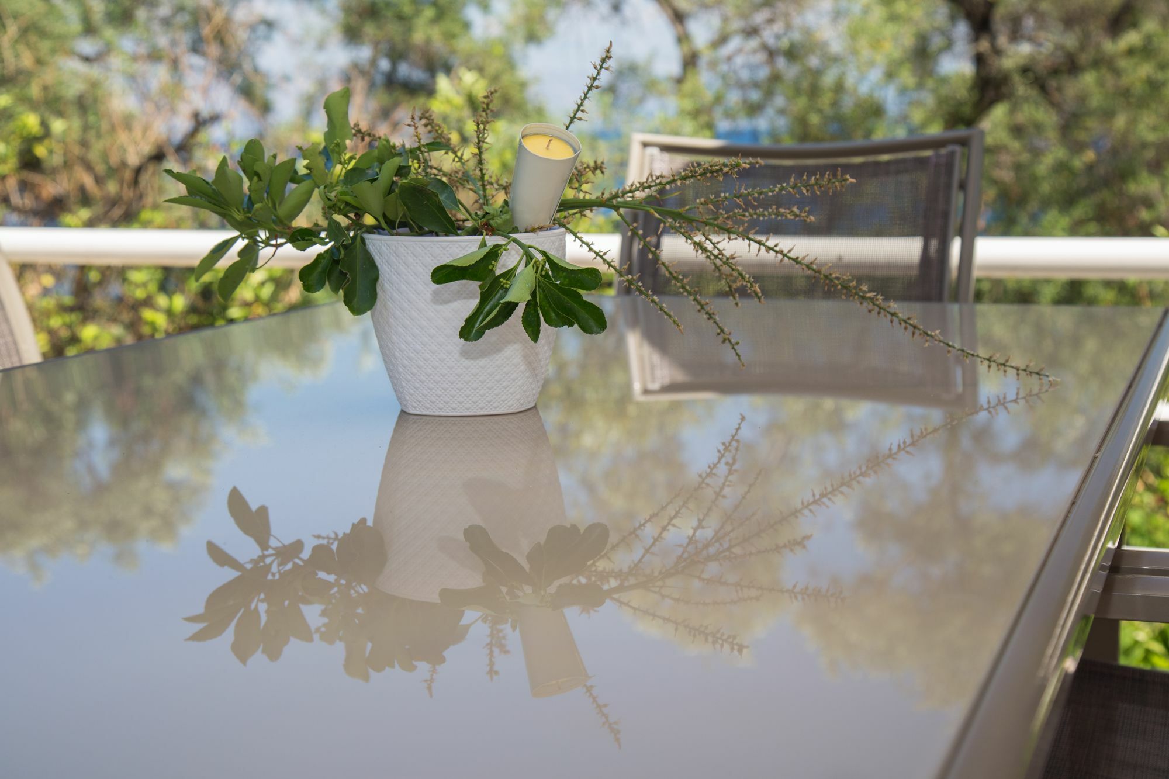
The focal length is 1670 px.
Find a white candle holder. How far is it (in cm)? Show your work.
Pixel: (540, 178)
Edges: (526, 229), (554, 124)
Apparent size = √((554 - 526)² + (229 - 124)²) = 109 px
True size ≈ 8.3 cm
Distance from the camera = focal length · true size / apparent size = 1670 · 8.3 / 109 = 127.2 cm
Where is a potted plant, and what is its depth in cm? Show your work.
Pixel: (483, 242)
Edges: (174, 200), (1044, 376)
Apparent size = √((1044 - 174)² + (376 - 200)²) = 888 px
True size ≈ 68.6 cm
Distance from the camera = focal length · true size / apparent size = 1670 · 68.6 / 888 = 129.0 cm
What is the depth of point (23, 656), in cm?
88.4
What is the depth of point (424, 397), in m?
1.301
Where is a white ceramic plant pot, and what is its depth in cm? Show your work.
Pixel: (438, 323)
Edges: (384, 236), (511, 412)
Apparent size = √((511 - 384)² + (412 - 236)²) = 217 px
True size ≈ 16.8 cm
Distance from the camera = focal length · true size / apparent size = 1670 · 16.8 / 217 = 129.3 cm
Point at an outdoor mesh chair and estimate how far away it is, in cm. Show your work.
Pixel: (846, 220)
Edges: (639, 217), (976, 213)
Apparent size = √((976 - 639)² + (217 - 213)²) = 337 px
True size ≈ 42.5 cm
Distance from the camera = focal length · true size / apparent size = 1670 · 42.5 / 337 = 210.6 cm
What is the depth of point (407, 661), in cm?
86.6
